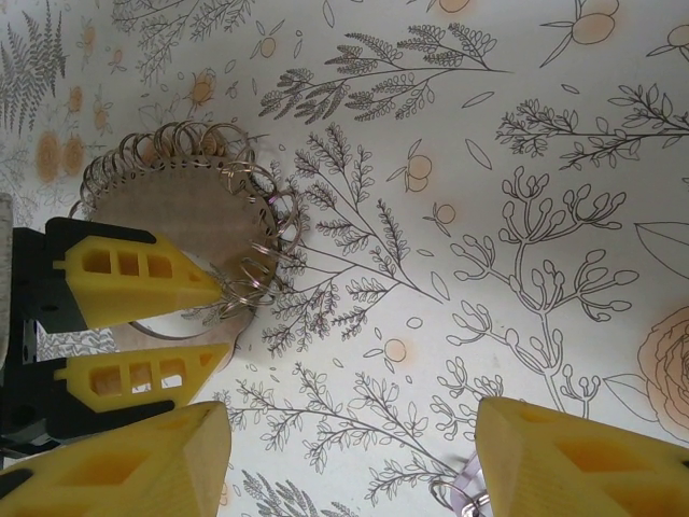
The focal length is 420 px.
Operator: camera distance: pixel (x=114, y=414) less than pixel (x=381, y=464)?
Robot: Yes.
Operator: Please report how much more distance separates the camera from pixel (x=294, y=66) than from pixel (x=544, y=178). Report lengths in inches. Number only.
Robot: 2.1
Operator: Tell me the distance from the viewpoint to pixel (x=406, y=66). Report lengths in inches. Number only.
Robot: 6.2
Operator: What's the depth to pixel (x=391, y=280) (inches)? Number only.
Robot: 6.4
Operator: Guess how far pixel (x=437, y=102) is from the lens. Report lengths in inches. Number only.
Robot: 5.9
